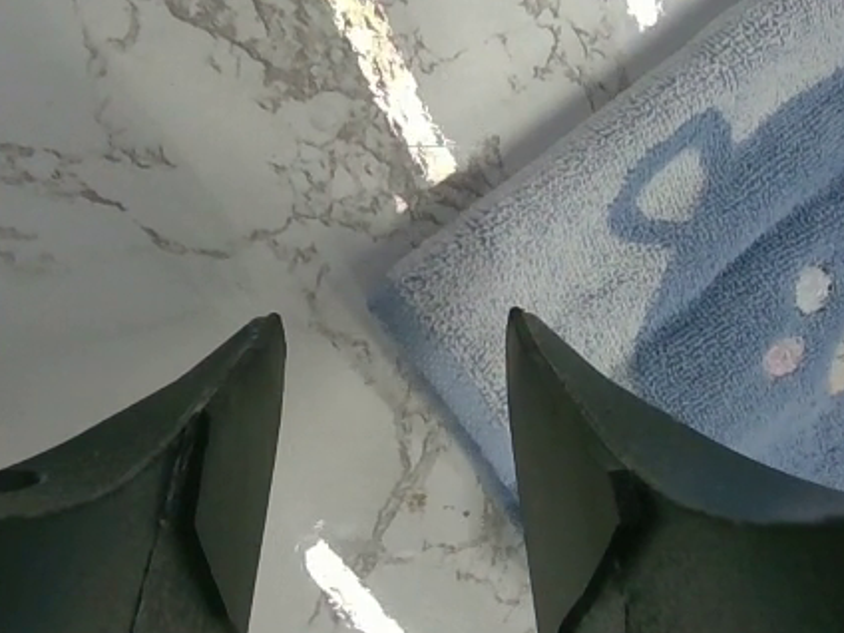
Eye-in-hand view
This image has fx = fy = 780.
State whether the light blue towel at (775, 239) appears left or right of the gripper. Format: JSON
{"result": "right"}

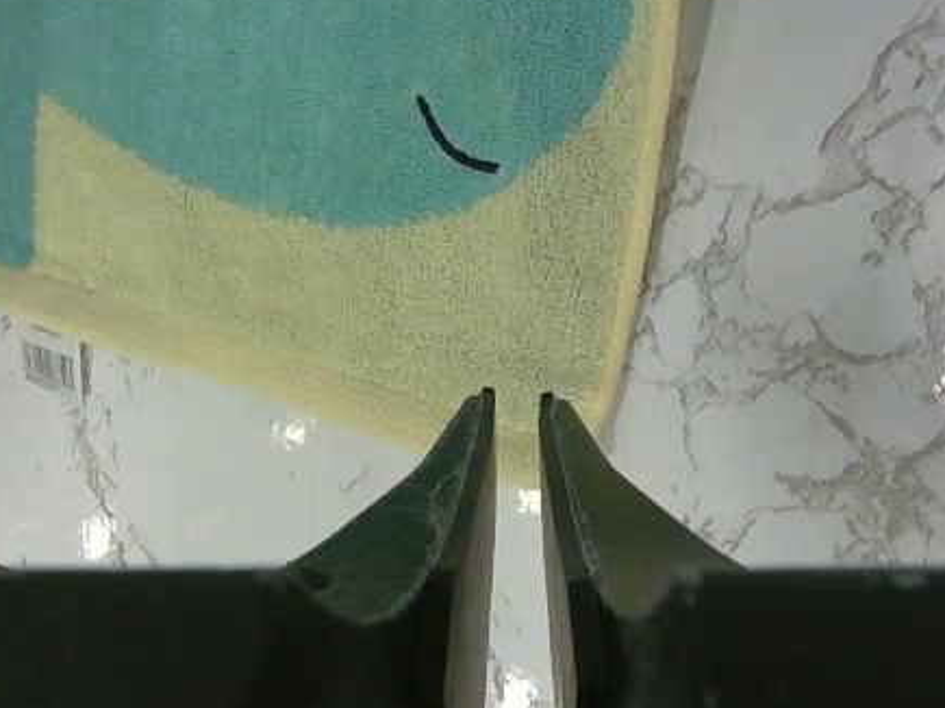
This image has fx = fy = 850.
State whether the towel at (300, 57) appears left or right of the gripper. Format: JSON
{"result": "left"}

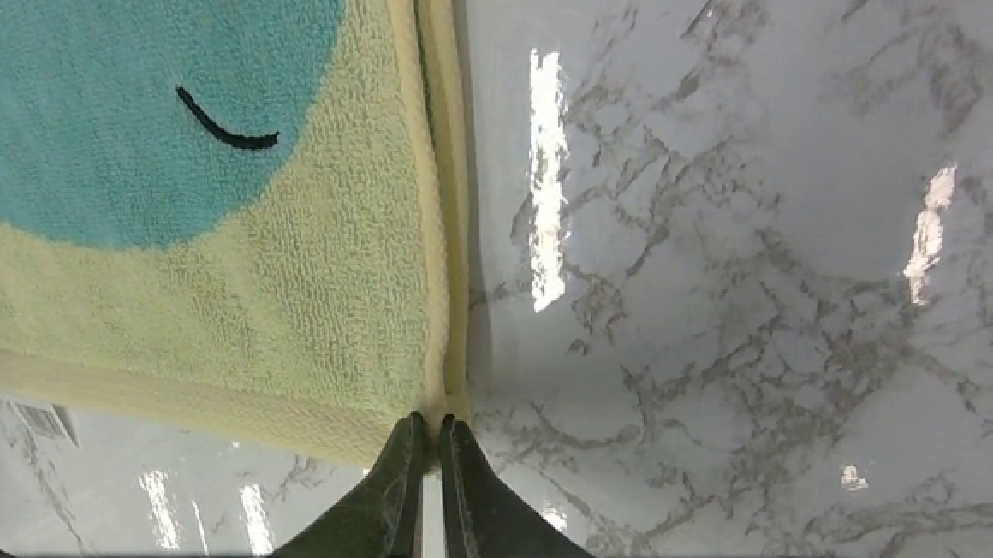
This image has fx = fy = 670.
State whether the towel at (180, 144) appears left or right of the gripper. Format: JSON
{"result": "left"}

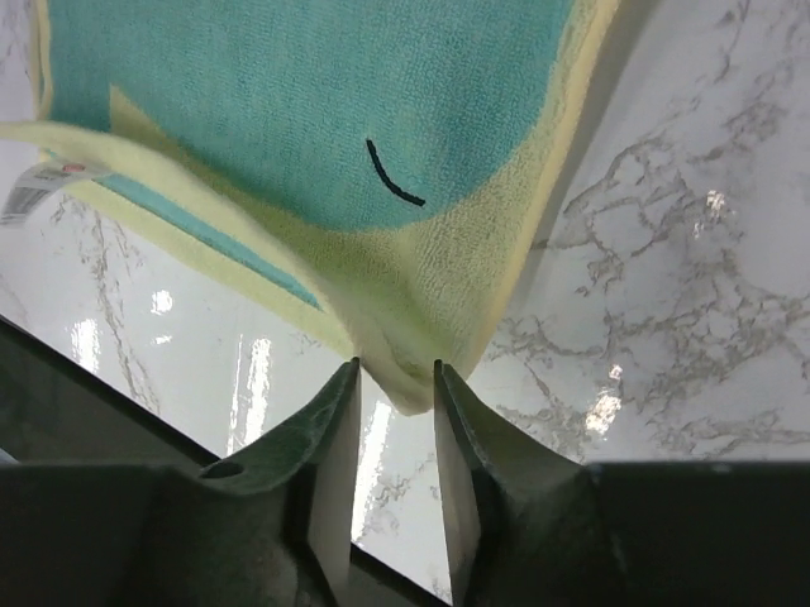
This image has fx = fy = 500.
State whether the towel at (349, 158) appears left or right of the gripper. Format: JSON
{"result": "left"}

